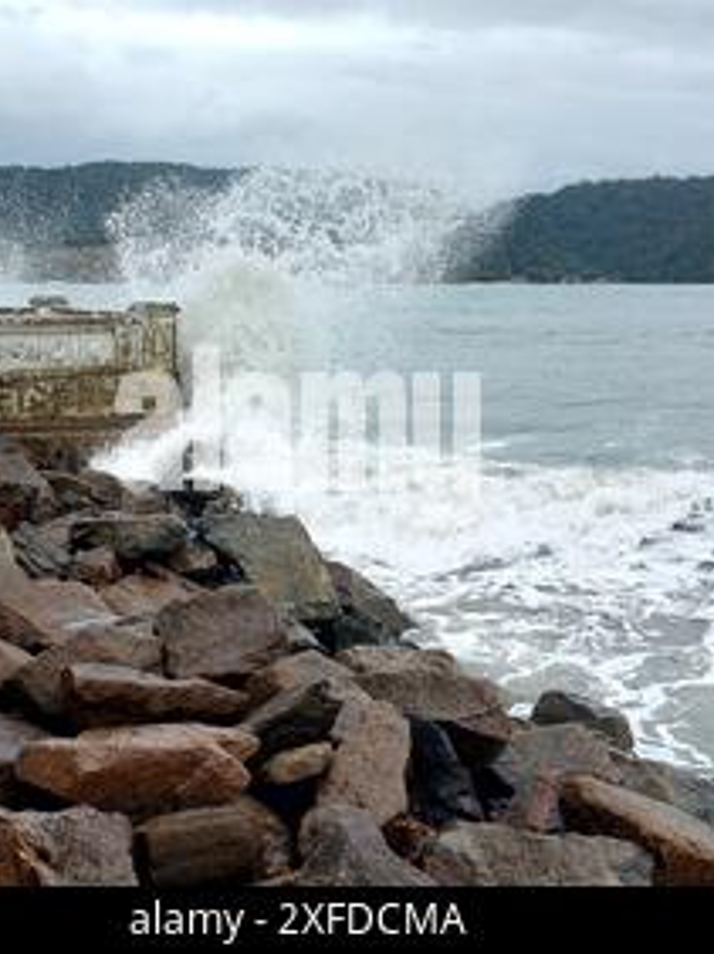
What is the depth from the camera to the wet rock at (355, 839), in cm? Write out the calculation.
Edges: (294, 876), (432, 878)
Real size across the line of sight ~ 38.5 cm
Apparent size = sqrt((432 - 294)**2 + (878 - 876)**2) = 138 px
Focal length ~ 1330 px
Distance = focal length * real size / apparent size = 1330 * 38.5 / 138 = 371.1 cm
